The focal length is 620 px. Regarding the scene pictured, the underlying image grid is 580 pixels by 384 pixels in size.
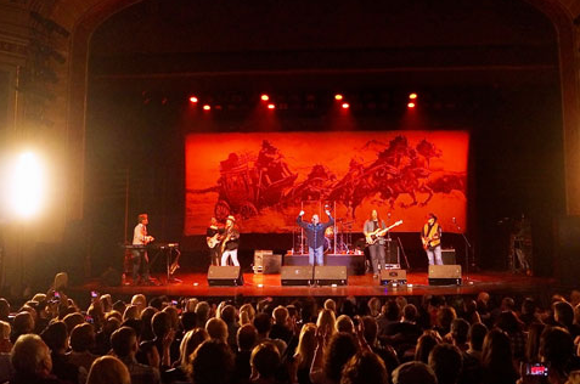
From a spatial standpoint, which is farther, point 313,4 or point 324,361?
point 313,4

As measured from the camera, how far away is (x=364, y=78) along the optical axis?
1634cm

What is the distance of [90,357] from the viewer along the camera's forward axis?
15.7 ft

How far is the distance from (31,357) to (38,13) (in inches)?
460

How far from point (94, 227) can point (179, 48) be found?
509 cm

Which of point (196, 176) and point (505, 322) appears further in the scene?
point (196, 176)

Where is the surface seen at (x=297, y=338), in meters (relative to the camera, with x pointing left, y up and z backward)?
(-0.07, -1.33, -5.68)

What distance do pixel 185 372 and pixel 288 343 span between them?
1.57m

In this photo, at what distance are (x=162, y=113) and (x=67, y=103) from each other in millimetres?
4319

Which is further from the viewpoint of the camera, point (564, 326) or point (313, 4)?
point (313, 4)

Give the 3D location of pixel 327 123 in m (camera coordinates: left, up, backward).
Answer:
(-1.15, 2.10, -18.85)

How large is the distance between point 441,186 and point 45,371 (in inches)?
620

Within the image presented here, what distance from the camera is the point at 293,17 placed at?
15641mm

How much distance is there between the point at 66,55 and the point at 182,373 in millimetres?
12243

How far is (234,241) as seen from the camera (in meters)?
15.5

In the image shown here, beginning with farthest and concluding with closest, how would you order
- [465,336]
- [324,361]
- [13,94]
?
1. [13,94]
2. [465,336]
3. [324,361]

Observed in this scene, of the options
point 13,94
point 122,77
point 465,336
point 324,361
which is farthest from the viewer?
point 122,77

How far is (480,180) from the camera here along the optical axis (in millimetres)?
18162

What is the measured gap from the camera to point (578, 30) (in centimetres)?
1402

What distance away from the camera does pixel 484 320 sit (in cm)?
663

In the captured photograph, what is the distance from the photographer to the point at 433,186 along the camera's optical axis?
60.2 feet

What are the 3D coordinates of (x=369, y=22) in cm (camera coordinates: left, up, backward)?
(-200, 429, -1549)

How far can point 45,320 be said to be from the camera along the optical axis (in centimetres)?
685
